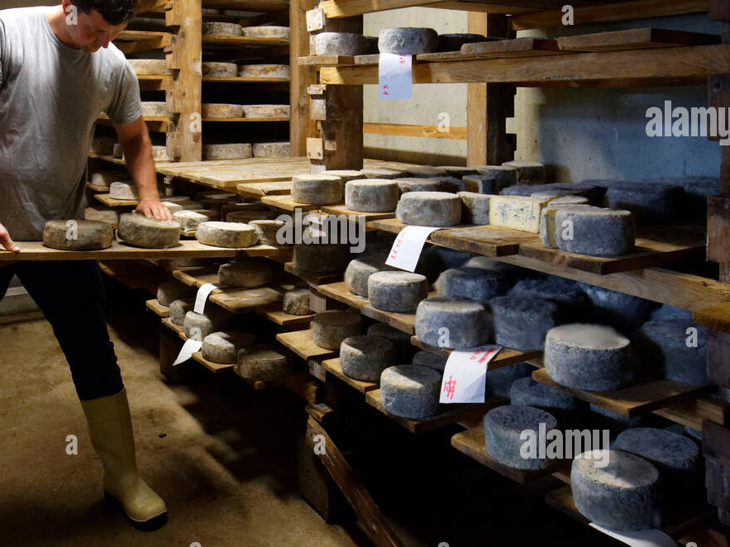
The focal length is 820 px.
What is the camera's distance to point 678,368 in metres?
2.33

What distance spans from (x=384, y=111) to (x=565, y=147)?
1.85m

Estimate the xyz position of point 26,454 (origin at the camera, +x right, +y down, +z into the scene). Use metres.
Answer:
(-1.74, 0.93, 4.12)

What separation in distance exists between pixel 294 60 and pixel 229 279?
85.6 inches

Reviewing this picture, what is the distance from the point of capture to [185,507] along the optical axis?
3592 mm

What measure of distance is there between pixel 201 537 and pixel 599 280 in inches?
77.5

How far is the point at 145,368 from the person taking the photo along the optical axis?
18.0 ft

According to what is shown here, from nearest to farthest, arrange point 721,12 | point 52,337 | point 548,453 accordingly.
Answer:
point 721,12 < point 548,453 < point 52,337

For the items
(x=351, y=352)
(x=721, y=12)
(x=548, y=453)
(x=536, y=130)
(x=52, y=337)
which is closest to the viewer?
(x=721, y=12)

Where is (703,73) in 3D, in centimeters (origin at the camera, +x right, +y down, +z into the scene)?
(83, -49, 206)

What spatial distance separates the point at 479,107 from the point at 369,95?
182 cm

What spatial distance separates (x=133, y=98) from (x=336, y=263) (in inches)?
44.7

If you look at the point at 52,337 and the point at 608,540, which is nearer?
the point at 608,540

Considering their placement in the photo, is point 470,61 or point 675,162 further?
point 675,162

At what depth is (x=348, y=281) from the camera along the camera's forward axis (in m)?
3.27

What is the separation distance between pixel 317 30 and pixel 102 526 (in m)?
2.35

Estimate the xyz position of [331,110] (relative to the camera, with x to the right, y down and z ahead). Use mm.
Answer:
(-149, -732, 3652)

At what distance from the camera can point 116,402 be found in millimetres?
3502

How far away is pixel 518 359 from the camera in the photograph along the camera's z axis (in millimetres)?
2602

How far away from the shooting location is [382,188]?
297 cm

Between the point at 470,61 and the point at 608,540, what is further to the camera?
the point at 608,540

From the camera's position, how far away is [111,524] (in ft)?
11.3

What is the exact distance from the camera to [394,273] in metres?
3.02
